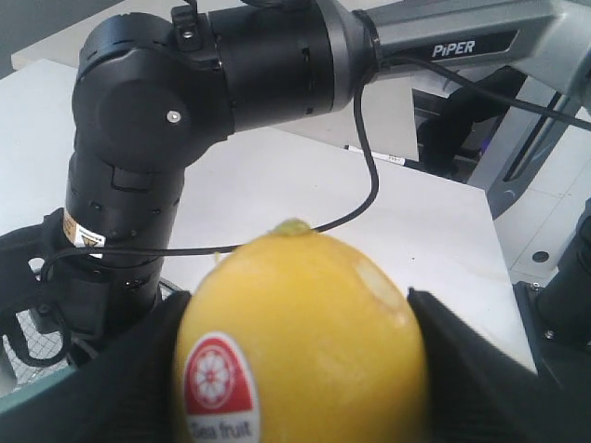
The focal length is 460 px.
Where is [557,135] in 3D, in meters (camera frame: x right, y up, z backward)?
(0.620, 0.205, -1.090)

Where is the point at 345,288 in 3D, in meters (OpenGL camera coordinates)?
(0.010, -0.013, -0.088)

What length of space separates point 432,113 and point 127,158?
213.3 cm

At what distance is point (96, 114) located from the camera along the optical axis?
8.23 inches

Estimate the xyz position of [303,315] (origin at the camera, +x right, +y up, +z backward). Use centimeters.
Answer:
(0.2, -1.7, -8.3)

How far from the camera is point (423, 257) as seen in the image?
0.565 meters

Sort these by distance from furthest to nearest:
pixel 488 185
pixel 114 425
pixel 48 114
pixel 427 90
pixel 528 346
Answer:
pixel 427 90 > pixel 488 185 > pixel 48 114 > pixel 528 346 > pixel 114 425

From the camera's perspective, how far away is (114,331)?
0.987 ft

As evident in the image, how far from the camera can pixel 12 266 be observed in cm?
26.5

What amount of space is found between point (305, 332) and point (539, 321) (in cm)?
51.5

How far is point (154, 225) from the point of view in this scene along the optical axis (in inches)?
10.50

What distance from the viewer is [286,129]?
2.376ft

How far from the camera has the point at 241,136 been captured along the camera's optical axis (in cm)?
66.8

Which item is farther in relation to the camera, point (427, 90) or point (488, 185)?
point (427, 90)

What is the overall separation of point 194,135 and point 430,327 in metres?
0.162

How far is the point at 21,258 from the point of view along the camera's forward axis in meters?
0.269

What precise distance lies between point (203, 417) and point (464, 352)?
1.91 inches

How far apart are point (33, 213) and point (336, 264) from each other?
0.458 meters

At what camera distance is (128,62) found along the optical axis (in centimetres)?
20.3

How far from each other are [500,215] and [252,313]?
1290 mm

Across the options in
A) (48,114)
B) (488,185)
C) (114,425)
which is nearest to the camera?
(114,425)

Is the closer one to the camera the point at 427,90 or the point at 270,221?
the point at 270,221

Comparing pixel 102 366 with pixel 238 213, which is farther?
pixel 238 213
